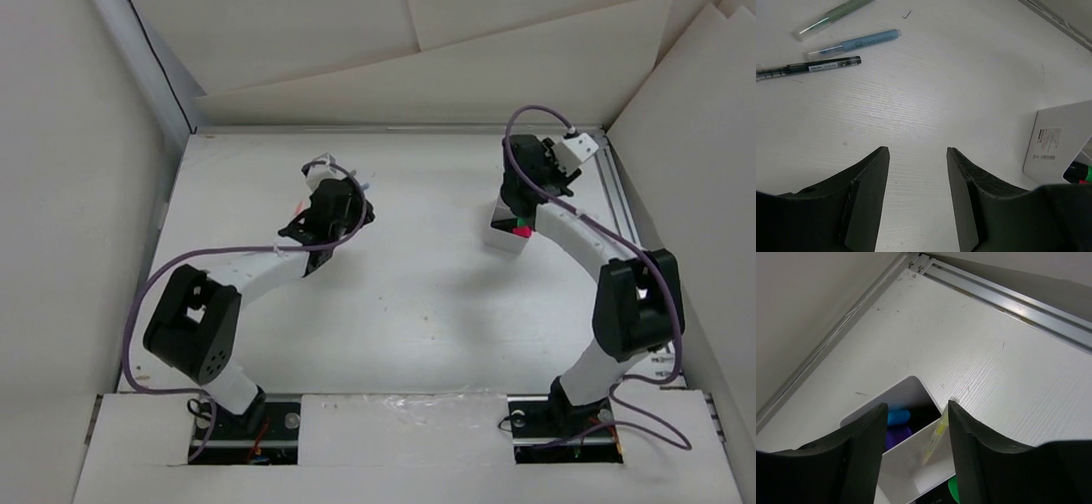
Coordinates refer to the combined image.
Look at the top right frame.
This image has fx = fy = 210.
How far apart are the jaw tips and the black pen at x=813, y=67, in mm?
about 155 mm

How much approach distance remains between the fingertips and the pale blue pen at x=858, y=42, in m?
about 0.152 m

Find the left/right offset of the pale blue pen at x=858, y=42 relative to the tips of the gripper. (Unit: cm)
left 7.3 cm

